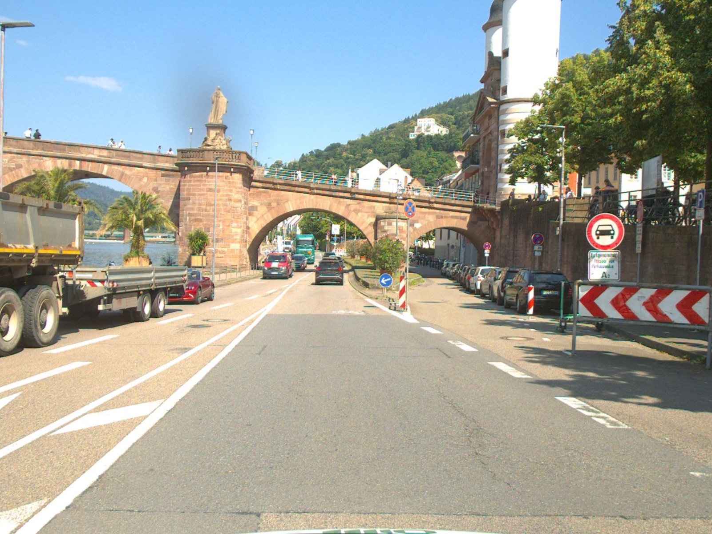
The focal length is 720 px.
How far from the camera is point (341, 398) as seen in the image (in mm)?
8098

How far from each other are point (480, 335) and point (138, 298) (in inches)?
333

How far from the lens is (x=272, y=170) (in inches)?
2555

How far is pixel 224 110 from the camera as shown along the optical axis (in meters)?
61.9

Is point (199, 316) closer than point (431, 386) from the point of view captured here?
No

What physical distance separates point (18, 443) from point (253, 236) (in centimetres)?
5952

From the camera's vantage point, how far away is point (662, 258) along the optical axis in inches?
770

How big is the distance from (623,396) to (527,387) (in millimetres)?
1127

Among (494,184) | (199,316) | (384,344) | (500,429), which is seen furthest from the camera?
(494,184)

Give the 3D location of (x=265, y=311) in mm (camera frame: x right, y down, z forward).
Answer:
(-2819, 1318, 22380)

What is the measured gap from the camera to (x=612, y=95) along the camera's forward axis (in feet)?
66.6

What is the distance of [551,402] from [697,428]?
1.56 metres

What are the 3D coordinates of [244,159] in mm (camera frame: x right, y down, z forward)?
(-9388, -8627, 60385)

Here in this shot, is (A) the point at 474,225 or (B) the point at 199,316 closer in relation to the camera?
(B) the point at 199,316

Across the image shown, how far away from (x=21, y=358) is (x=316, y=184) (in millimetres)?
53966

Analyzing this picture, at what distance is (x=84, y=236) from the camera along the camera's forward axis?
14335 millimetres

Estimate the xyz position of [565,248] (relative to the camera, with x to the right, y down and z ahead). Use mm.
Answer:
(8982, -736, 30968)

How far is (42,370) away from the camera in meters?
10.3

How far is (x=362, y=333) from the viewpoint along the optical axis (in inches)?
615

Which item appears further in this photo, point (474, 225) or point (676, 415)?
point (474, 225)

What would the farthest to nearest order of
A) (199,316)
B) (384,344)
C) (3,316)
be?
1. (199,316)
2. (384,344)
3. (3,316)

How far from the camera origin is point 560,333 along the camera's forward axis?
16.3 m

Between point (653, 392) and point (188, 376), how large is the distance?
5.97m
